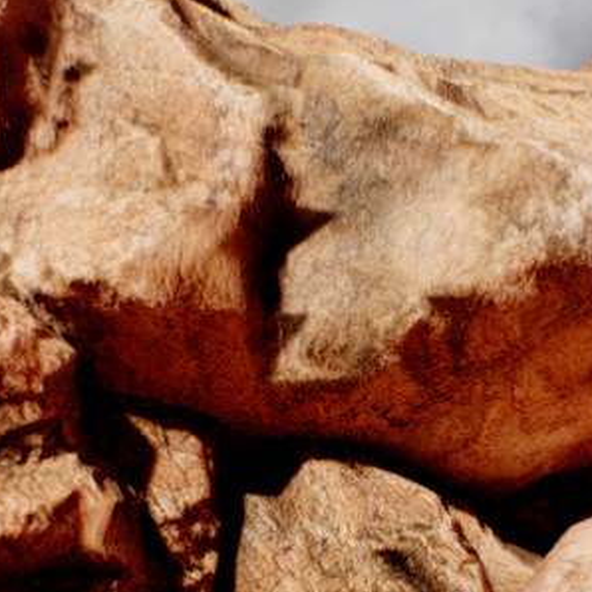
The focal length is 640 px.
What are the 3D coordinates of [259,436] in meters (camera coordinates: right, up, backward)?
(-0.49, -2.00, -8.79)

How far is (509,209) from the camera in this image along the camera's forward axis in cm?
640

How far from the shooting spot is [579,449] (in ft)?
28.2

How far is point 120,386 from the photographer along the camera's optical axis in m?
7.81

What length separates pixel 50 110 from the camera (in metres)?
7.79

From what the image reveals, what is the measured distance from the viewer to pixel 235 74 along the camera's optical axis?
27.0 ft

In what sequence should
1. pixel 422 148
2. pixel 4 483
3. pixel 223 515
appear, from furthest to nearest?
pixel 223 515 → pixel 422 148 → pixel 4 483

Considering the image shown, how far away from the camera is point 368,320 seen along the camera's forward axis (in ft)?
24.0

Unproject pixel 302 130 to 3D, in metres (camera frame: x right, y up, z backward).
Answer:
(0.13, 1.84, -7.79)

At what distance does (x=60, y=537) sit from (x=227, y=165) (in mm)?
4320

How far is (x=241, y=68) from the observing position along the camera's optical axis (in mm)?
8493

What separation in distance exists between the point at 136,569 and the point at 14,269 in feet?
11.5

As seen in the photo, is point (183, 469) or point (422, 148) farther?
point (183, 469)

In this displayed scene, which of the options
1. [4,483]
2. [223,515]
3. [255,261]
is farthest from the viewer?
[223,515]

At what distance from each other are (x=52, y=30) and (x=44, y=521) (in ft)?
17.9

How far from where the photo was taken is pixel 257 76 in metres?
8.53

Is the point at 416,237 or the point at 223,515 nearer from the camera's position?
the point at 416,237

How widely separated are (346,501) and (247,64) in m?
5.79

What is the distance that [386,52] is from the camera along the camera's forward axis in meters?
16.3

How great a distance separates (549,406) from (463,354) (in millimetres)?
1548

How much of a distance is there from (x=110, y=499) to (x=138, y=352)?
1693mm

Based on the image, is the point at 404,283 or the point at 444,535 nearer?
the point at 404,283

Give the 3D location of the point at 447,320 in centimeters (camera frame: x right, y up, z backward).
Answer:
(171, -30, -698)
